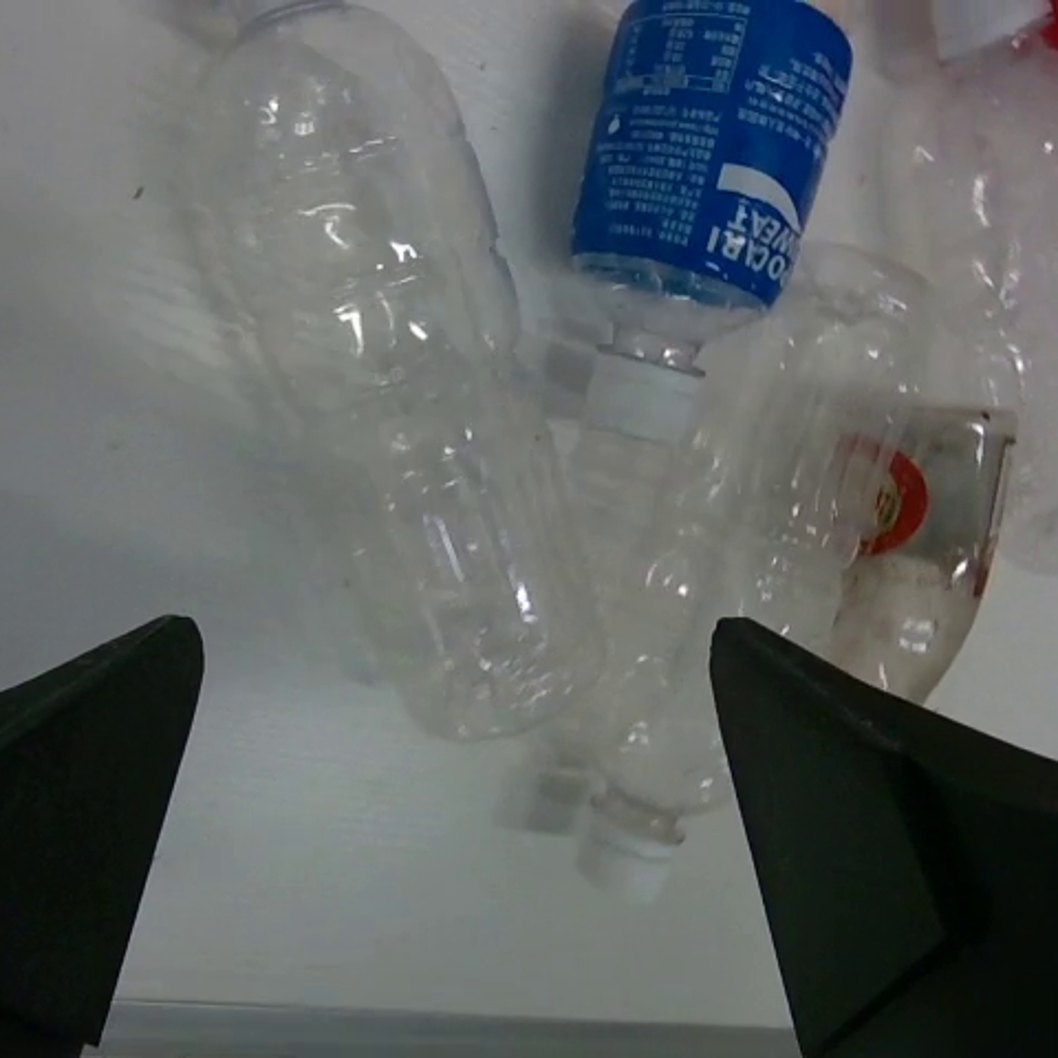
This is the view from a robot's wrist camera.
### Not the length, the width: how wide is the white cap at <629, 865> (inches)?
0.8 in.

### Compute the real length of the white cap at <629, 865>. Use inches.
1.1 in.

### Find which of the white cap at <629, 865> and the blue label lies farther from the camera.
The white cap.

